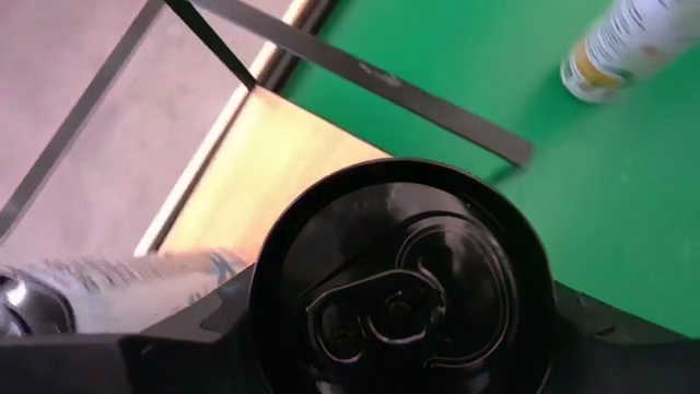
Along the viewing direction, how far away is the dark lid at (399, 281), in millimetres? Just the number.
76

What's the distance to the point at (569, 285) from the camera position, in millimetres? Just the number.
295

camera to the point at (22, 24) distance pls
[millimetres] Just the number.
1462

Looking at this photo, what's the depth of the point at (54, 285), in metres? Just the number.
0.140

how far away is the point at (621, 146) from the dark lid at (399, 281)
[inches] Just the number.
12.8

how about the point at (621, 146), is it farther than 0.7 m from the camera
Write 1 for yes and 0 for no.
0

